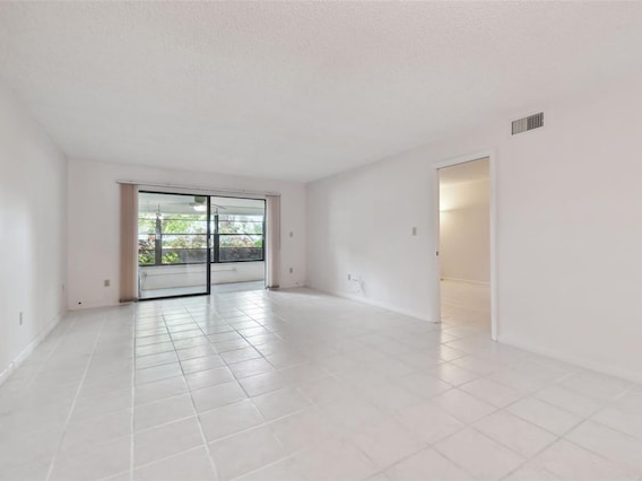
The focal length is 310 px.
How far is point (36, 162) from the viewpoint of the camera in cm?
347

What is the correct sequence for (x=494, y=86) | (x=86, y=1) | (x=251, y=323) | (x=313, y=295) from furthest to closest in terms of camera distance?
(x=313, y=295), (x=251, y=323), (x=494, y=86), (x=86, y=1)

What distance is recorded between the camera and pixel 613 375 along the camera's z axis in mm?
2409

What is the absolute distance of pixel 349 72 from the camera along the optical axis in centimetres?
238

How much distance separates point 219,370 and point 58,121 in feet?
10.4

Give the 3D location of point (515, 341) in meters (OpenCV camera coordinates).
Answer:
(2.02, 1.05, 3.12)

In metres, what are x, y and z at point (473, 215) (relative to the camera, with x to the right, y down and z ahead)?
(3.81, -0.63, 7.60)

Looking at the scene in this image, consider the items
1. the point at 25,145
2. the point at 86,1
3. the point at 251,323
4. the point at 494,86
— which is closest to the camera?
the point at 86,1

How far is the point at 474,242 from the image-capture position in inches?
296

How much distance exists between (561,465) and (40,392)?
3345 millimetres

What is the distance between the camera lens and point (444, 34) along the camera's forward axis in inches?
75.1

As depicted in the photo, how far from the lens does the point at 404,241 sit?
4539 mm

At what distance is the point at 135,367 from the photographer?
2814 mm

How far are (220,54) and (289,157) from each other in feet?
8.92

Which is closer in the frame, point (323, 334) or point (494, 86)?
point (494, 86)

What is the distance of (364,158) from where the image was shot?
194 inches

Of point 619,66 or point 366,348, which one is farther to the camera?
point 366,348

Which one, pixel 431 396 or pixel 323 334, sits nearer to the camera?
pixel 431 396

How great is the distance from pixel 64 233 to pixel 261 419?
4698mm

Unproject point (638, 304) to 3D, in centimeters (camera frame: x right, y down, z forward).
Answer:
(247, 50, 230)

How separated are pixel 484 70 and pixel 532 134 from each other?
3.53 ft

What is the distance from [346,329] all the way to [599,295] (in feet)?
8.25

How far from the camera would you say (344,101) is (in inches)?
114
